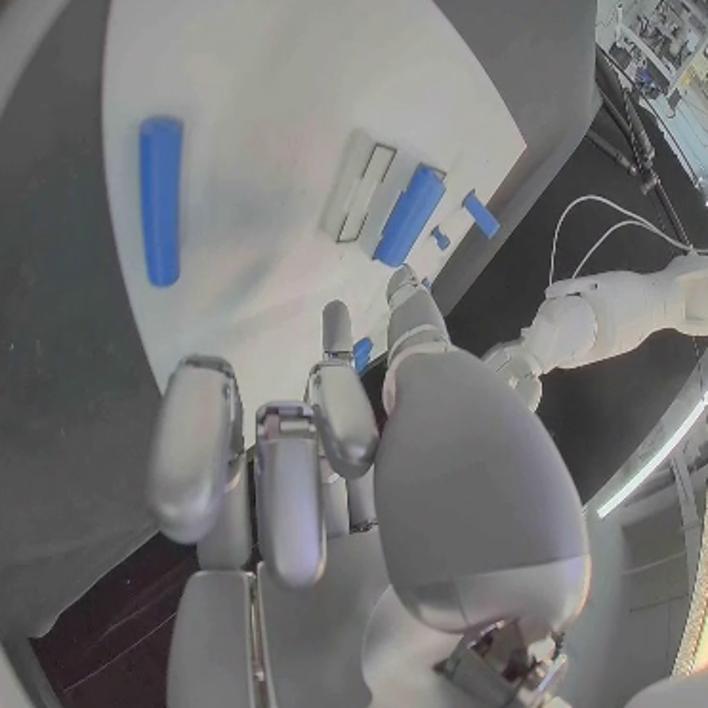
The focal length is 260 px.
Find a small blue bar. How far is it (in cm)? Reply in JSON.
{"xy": [413, 210], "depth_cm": 15.5}
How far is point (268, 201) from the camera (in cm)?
10.4
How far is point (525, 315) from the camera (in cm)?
73.3
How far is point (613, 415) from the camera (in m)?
0.770
